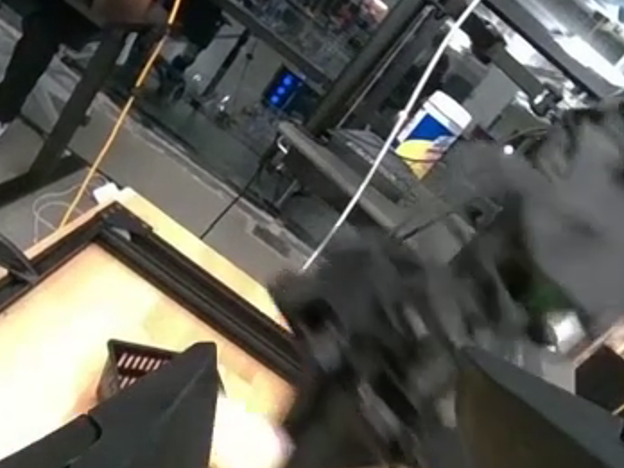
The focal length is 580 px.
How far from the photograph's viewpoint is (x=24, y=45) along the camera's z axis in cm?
222.2

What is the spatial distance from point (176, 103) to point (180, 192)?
86.8 cm

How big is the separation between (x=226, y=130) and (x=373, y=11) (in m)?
1.148

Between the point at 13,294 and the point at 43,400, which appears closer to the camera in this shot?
the point at 43,400

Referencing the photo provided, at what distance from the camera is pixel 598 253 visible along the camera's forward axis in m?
0.246

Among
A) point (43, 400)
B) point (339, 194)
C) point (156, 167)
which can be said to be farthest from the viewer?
point (156, 167)

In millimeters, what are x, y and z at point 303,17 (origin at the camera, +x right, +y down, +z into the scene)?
(-56, -1269, 3481)

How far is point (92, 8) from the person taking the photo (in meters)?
1.758

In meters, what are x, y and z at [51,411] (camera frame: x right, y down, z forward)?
(-0.211, 0.143, 0.448)

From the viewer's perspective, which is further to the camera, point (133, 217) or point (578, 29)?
point (578, 29)

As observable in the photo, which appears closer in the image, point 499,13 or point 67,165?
point 67,165

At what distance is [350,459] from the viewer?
0.923 ft

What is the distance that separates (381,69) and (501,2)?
2.847m

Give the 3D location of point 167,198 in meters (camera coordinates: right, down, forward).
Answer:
(-0.755, -0.184, 2.995)

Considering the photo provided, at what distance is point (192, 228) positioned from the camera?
2903mm

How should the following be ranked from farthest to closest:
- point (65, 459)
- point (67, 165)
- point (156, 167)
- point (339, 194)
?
point (156, 167), point (67, 165), point (339, 194), point (65, 459)

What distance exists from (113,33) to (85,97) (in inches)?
12.41

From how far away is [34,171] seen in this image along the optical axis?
228.2 centimetres

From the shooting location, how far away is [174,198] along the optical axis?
3043 millimetres

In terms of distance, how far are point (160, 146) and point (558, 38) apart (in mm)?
2448

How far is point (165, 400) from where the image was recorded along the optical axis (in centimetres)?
7.8

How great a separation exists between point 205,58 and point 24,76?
1602mm

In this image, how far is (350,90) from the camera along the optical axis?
115.1 centimetres
